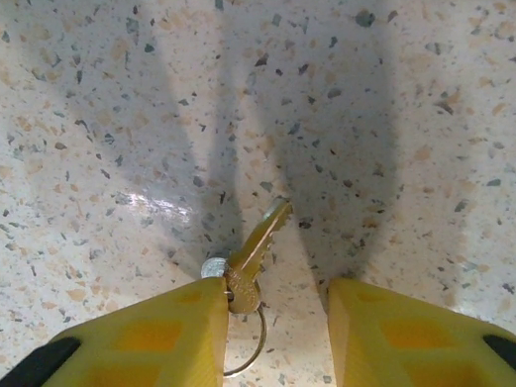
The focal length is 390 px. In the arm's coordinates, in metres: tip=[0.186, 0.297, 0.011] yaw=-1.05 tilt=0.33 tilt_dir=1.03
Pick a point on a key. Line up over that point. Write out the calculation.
Key: at (258, 240)
Spot straight below the gripper: (278, 292)
Gap right in the image ≈ -0.004 m
Gap up in the image ≈ 0.015 m
Image right, in the arm's axes = (cos(yaw), sin(yaw)) = (cos(-1.05), sin(-1.05)) = (0.498, -0.867)
Image up, in the arm's axes = (-sin(yaw), cos(yaw)) = (0.867, 0.498)
Move = gap right · image right + gap up · image up = -0.004 · (0.498, -0.867) + 0.015 · (0.867, 0.498) = (0.011, 0.011) m
Target = tip + move = (0.186, 0.297) + (0.011, 0.011) = (0.197, 0.308) m
Length of the move = √(0.011² + 0.011²) = 0.016 m
Lined up before moving (within 0.02 m)? 0.016 < 0.02, so yes
